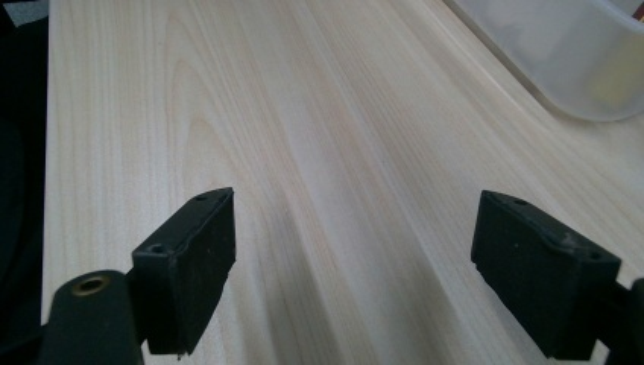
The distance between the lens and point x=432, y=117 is 6 in.
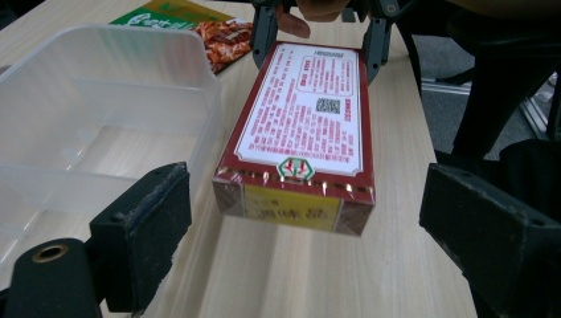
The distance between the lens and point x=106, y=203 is 9 in.
